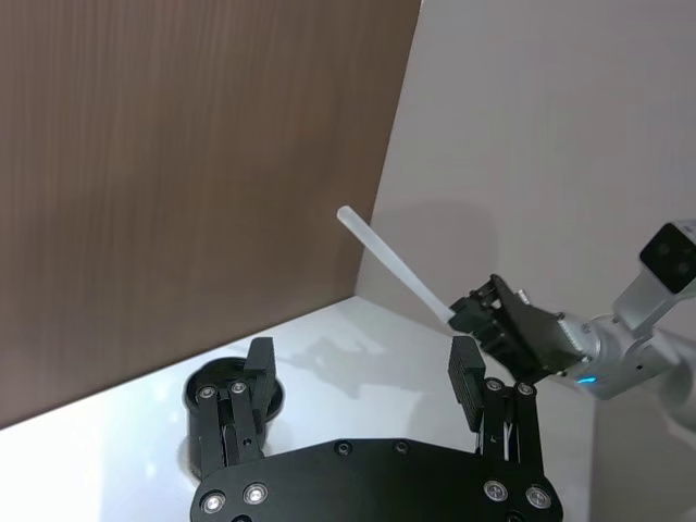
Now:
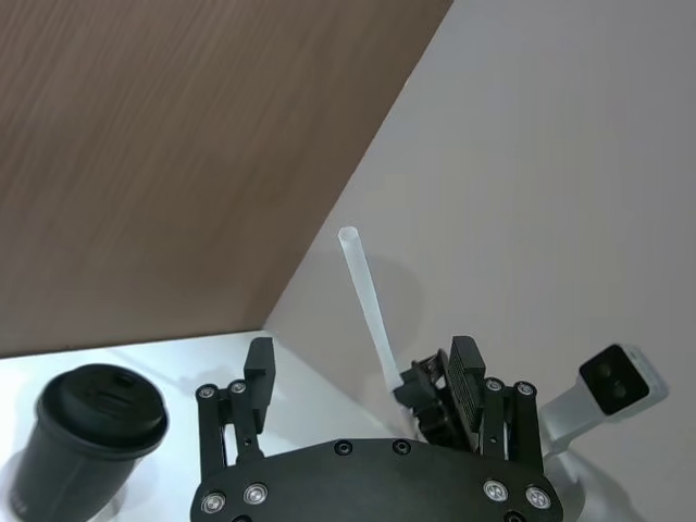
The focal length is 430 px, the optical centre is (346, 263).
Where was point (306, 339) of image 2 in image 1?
[395, 295]
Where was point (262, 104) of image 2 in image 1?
[285, 97]
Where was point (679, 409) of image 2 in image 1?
out of view
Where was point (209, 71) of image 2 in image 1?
[229, 86]
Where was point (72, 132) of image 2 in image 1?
[140, 180]
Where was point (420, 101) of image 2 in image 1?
[438, 32]
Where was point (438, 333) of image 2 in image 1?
[519, 255]
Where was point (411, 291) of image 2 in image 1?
[481, 223]
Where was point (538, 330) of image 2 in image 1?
[623, 224]
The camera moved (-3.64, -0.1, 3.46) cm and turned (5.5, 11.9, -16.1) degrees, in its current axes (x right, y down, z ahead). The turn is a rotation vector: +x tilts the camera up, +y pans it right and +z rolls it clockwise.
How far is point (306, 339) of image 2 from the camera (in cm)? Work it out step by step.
Match in image 1: (395, 295)
Lens distortion: small
Corrected for the turn = (395, 295) rotated by (-5.5, -11.9, 16.1) degrees = (290, 337)
Parallax in x = 290 - 306 = -16 px
Pixels from centre = 290 - 346 = -56 px
Depth = (focal length * move right - pixels from centre * move ahead) / parallax = (430 * (-3.64) - (-56) * 3.46) / (-16) = (-1565.2 - (-193.76)) / (-16) = -1371.44 / (-16) = 85.7 cm
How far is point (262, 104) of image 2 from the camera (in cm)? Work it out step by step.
Match in image 1: (285, 97)
Lens distortion: small
Corrected for the turn = (285, 97) rotated by (-5.5, -11.9, 16.1) degrees = (239, 114)
Parallax in x = 239 - 262 = -23 px
Pixels from centre = 239 - 346 = -107 px
Depth = (focal length * move right - pixels from centre * move ahead) / parallax = (430 * (-3.64) - (-107) * 3.46) / (-23) = (-1565.2 - (-370.22)) / (-23) = -1194.98 / (-23) = 52.0 cm
